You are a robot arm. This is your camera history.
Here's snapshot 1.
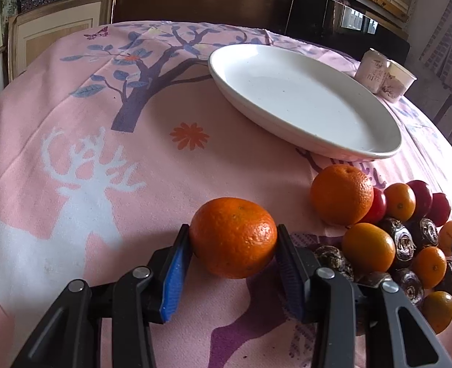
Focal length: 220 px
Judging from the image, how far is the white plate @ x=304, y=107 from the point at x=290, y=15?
0.961 m
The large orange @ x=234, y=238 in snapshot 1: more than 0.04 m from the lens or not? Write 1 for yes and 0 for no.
1
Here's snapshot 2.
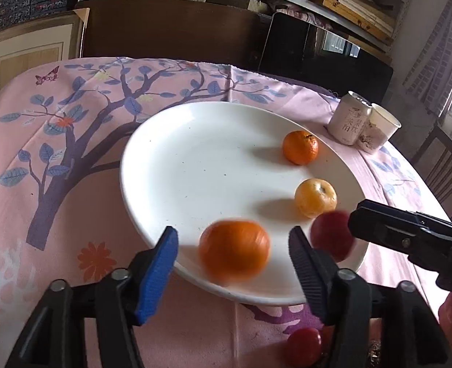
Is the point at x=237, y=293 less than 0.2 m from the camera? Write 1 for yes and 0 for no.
1
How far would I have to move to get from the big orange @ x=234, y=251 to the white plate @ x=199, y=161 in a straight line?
0.131 m
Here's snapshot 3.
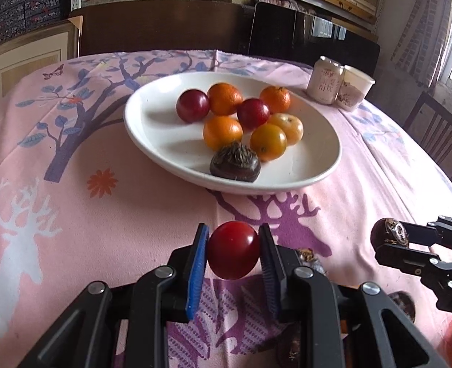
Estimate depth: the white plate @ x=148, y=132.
0.230 m
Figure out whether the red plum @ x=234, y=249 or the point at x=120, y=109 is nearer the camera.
The red plum @ x=234, y=249
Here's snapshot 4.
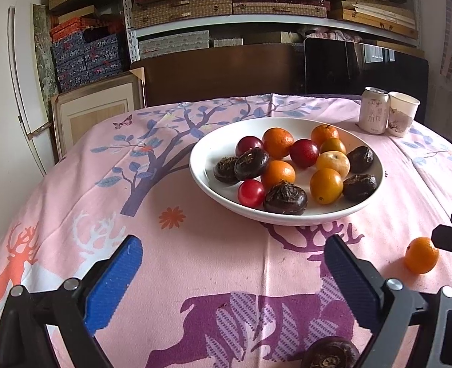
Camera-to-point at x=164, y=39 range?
1.000 m
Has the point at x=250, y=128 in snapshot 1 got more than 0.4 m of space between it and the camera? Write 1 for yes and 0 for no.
0
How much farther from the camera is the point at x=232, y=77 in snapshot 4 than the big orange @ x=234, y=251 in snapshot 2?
0.950 m
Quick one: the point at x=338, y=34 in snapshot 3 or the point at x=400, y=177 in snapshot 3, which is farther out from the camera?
The point at x=338, y=34 in snapshot 3
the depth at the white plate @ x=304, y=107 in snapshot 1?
0.247 m
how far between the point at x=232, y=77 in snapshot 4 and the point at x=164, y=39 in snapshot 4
0.444 m
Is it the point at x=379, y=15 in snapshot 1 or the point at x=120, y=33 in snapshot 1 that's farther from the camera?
The point at x=379, y=15 in snapshot 1
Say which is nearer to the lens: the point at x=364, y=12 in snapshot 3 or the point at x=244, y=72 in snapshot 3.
The point at x=244, y=72 in snapshot 3
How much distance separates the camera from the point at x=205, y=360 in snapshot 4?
0.123 m
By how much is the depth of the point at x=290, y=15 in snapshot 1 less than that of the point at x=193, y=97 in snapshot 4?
0.283 m
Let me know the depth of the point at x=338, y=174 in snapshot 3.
0.252 m
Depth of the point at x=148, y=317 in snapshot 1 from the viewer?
0.065 m
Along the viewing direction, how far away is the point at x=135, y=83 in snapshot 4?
1.027 m
